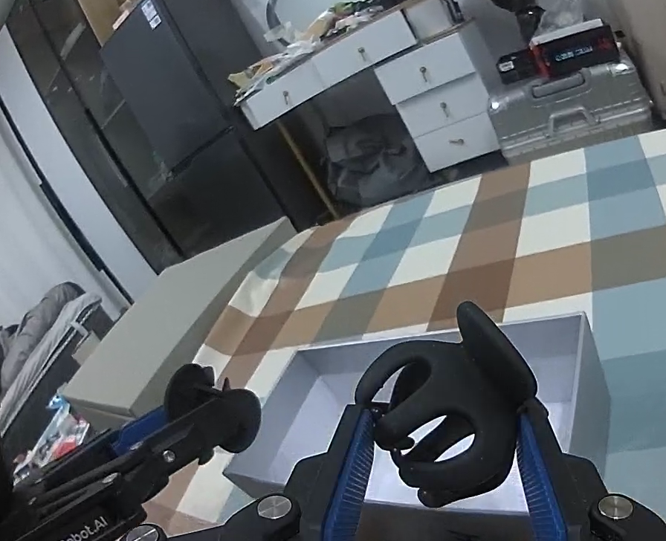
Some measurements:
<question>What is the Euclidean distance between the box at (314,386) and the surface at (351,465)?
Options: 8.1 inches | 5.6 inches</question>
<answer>8.1 inches</answer>
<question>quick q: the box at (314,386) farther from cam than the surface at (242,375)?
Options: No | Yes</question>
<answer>No</answer>
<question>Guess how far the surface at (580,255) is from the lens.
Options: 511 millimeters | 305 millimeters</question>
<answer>305 millimeters</answer>
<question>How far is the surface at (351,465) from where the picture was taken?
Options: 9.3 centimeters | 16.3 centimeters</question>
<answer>9.3 centimeters</answer>
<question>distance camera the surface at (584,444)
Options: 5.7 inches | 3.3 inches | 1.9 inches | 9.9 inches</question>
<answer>5.7 inches</answer>
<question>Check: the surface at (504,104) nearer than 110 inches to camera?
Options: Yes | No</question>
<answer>Yes</answer>
